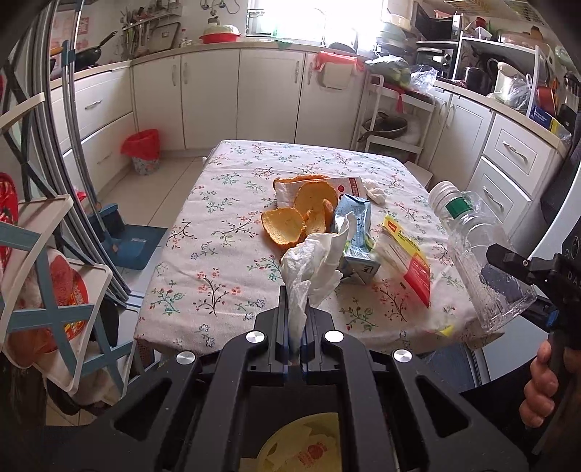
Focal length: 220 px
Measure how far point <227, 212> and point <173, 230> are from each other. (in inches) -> approximately 3.3 inches
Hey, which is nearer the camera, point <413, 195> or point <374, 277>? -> point <374, 277>
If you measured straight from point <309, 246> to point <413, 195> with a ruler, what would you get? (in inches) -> approximately 16.3 inches
